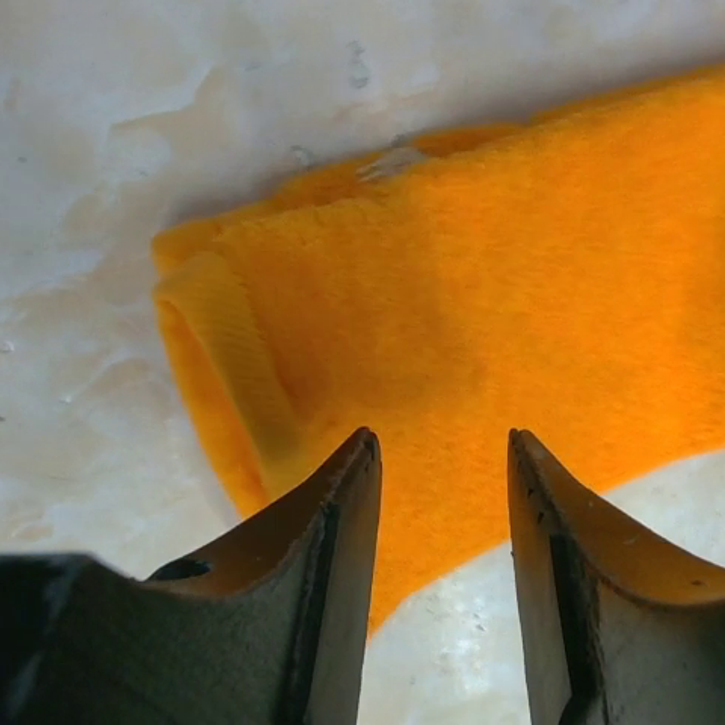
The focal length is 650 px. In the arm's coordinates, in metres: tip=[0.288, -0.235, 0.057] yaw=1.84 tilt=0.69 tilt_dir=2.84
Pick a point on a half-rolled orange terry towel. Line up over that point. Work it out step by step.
Half-rolled orange terry towel: at (571, 286)
Where the gripper would land: (398, 405)
Offset right in the image ≈ 0.052 m
Offset up in the image ≈ 0.028 m
Image right, in the arm's axes = (cos(yaw), sin(yaw)) = (cos(1.84), sin(1.84)) = (-0.266, 0.964)
Image up, in the arm's axes = (-sin(yaw), cos(yaw)) = (-0.964, -0.266)
Move = offset right × image right + offset up × image up = 0.052 × (-0.266, 0.964) + 0.028 × (-0.964, -0.266) = (-0.041, 0.043) m
Target = tip + move = (0.288, -0.235) + (-0.041, 0.043) = (0.247, -0.192) m
Distance to move = √((-0.041)² + 0.043²) = 0.059 m
Lined up before moving (within 0.02 m)? 0.059 ≥ 0.02, so no
